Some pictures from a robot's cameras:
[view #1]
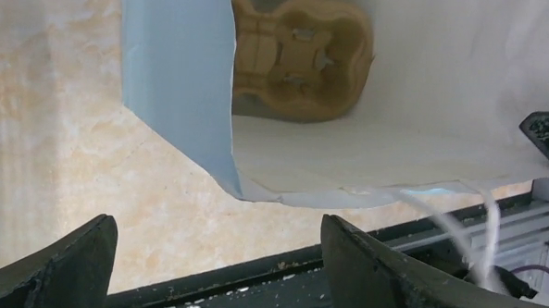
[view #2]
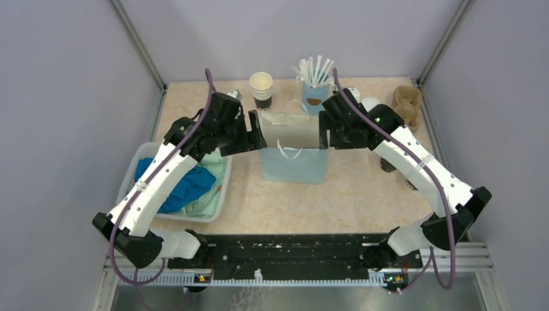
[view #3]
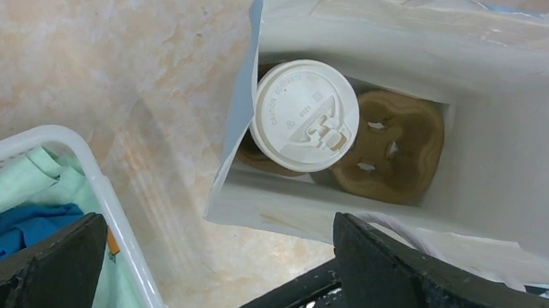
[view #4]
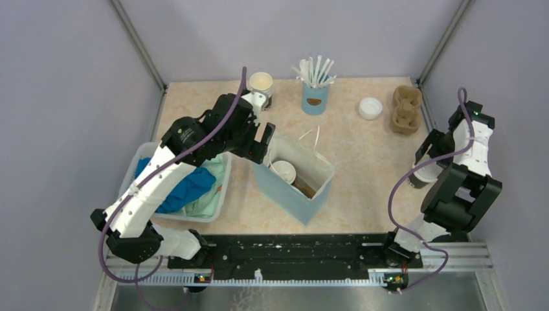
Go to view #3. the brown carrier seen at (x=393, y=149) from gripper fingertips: 34.7 cm
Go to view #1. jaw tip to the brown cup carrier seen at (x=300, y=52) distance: 28.9 cm
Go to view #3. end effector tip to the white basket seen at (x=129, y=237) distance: 22.5 cm
